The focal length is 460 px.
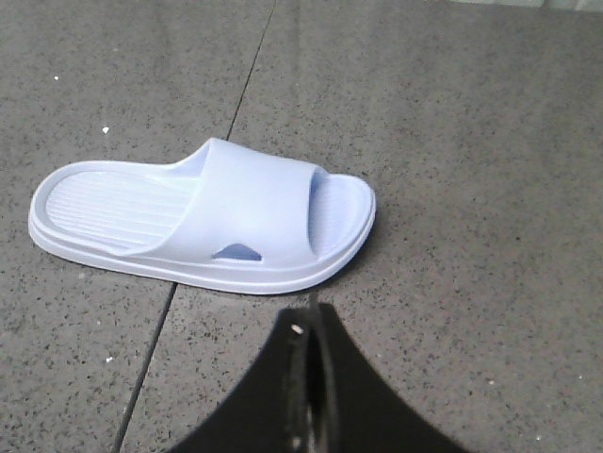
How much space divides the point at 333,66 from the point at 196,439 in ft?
1.555

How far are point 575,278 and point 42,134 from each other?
0.435m

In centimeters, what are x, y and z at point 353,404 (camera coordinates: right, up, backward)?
(0.9, -2.9, -7.2)

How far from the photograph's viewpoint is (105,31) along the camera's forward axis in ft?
1.754

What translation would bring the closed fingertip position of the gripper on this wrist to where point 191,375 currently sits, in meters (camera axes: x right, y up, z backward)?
(-0.064, -0.059, -0.151)

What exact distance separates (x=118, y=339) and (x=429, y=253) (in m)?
0.212

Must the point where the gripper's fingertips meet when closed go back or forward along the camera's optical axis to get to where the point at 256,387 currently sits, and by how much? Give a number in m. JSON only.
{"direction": "back", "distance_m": 0.038}

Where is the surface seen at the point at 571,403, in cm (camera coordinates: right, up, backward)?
(15.3, -10.5, -26.2)

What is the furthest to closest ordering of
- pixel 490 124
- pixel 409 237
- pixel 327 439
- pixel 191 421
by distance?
pixel 490 124 → pixel 409 237 → pixel 191 421 → pixel 327 439

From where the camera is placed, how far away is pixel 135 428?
24.7cm

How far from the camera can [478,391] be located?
26.5cm

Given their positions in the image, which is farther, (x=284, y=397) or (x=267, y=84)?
(x=267, y=84)

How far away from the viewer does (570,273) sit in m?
0.322

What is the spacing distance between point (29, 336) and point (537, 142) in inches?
16.60

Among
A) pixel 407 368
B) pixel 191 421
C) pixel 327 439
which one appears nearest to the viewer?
pixel 327 439

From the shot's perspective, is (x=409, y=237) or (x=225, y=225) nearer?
(x=225, y=225)

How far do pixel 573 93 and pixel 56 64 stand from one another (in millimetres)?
528

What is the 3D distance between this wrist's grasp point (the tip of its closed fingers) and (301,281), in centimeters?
17.8

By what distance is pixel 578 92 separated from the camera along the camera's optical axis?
1.556 feet

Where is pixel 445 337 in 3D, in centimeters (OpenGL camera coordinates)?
(9.0, -7.5, -28.7)

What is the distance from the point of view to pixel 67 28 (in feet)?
1.757

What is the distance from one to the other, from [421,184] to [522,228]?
81 millimetres

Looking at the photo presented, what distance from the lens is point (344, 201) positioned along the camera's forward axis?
328mm

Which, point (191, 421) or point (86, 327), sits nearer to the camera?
point (191, 421)

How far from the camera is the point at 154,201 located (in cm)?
32.6

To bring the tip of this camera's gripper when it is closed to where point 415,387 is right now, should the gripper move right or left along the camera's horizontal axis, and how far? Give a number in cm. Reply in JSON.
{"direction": "right", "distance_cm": 6.4}

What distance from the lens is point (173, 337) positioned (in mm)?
282
